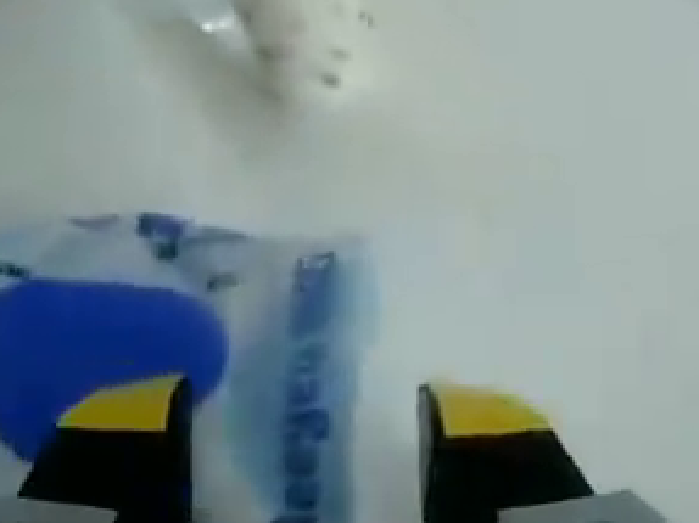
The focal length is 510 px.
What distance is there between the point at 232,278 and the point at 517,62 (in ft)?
0.58

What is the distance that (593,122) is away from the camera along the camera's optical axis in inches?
8.38

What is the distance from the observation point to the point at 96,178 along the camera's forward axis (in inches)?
8.95

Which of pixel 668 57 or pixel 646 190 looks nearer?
pixel 646 190

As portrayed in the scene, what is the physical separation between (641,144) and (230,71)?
21.3 centimetres

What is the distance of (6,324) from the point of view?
0.576ft

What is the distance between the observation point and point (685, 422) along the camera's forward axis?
5.57 inches

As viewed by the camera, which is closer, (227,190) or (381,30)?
(227,190)

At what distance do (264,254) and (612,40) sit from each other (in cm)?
22.1

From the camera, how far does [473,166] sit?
208 mm

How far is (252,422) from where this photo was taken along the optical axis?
0.481 ft

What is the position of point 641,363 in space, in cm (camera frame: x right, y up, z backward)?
(9.9, -3.9, -15.5)

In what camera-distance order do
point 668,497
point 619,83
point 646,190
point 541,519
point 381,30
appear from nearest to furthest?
point 541,519, point 668,497, point 646,190, point 619,83, point 381,30

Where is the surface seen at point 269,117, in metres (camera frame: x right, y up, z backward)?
(-0.038, 0.068, -0.236)

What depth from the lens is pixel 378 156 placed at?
0.22 metres

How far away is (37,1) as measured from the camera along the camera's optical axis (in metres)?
0.36

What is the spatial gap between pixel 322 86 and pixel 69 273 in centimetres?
13.9

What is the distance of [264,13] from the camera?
0.19 m

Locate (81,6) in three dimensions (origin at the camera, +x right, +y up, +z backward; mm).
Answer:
(-215, 199, -336)

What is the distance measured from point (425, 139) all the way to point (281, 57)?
72 mm

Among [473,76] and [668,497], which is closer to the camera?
[668,497]

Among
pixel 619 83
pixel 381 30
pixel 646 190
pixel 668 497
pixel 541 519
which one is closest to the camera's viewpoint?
pixel 541 519

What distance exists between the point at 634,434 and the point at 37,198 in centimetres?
27.4
